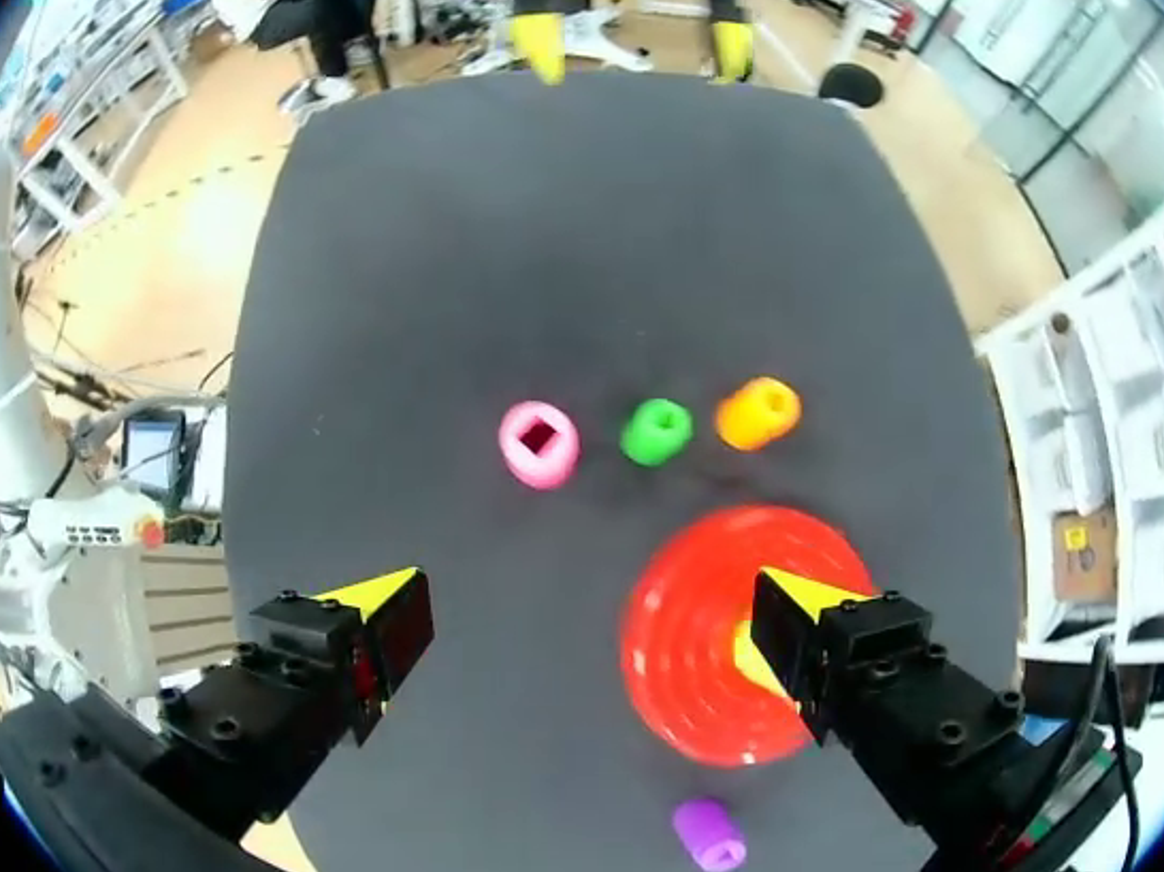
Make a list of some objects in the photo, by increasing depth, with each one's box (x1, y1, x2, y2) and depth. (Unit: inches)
1. yellow block: [733, 567, 874, 697], 3.2 in
2. green cylinder: [620, 399, 693, 467], 8.9 in
3. pink cylinder: [499, 401, 580, 490], 9.0 in
4. red plate: [620, 505, 874, 768], 9.0 in
5. orange cylinder: [716, 377, 802, 452], 9.3 in

